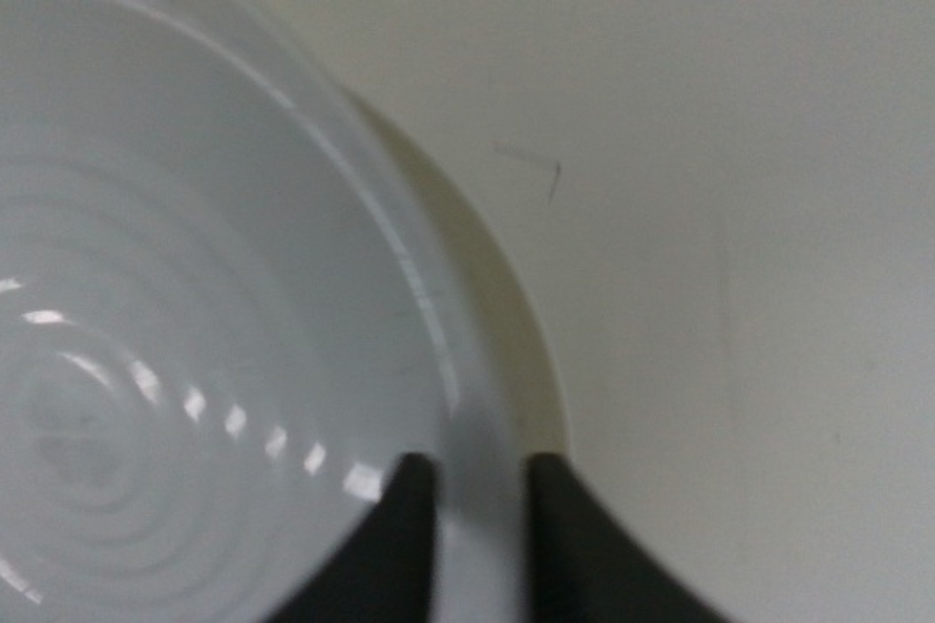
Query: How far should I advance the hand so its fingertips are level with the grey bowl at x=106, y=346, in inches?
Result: Still 1.6 in.
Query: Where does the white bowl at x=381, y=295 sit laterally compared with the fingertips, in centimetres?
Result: 1.6 cm left or so.
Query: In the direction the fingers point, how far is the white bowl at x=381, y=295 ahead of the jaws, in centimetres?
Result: 3.2 cm ahead.
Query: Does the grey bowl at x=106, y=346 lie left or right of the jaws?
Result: Left.
